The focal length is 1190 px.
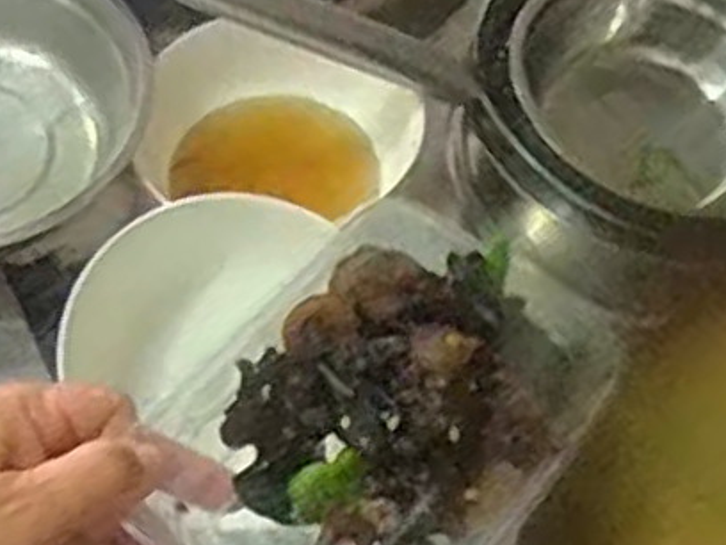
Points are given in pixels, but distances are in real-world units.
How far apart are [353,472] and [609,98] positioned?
542mm

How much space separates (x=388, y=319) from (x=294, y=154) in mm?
449

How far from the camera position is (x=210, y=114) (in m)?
0.835

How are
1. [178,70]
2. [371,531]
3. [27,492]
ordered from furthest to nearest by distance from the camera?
[178,70]
[371,531]
[27,492]

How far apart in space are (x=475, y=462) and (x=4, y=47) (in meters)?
0.591

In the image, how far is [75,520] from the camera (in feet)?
1.165

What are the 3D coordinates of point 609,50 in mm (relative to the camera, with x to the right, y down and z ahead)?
(172, -155, 873)

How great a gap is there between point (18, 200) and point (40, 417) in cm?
46.5

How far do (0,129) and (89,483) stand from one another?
0.526 meters

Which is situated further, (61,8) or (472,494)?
(61,8)

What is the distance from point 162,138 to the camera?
0.835m

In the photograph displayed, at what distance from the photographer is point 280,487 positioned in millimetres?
409

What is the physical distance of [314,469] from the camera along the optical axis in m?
0.409

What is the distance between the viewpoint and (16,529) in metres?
0.340

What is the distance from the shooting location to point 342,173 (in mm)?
874

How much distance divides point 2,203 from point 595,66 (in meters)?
0.428

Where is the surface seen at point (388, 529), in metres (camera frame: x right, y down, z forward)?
(0.008, 0.086, 0.398)

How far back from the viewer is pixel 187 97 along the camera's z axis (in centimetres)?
82.3

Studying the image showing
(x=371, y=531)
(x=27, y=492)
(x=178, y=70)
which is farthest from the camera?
(x=178, y=70)

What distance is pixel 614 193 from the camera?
0.888 metres

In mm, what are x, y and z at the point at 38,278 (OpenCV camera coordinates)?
(-228, 4, 820)

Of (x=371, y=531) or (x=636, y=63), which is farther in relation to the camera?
(x=636, y=63)

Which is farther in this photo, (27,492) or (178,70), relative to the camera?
(178,70)
